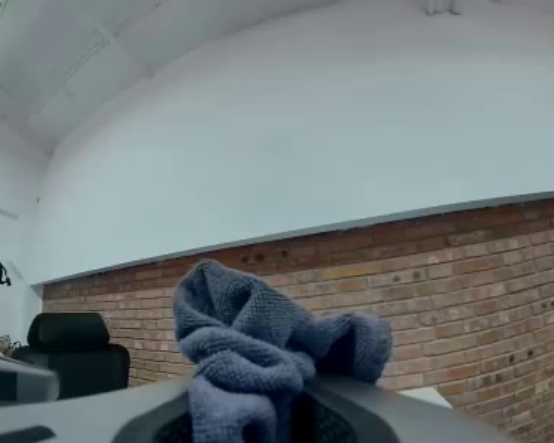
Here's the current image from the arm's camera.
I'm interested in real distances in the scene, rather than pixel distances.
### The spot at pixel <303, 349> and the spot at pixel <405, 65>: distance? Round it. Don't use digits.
fifty-six inches

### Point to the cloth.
<255, 334>

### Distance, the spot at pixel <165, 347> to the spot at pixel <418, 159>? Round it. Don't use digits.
fifty-nine inches

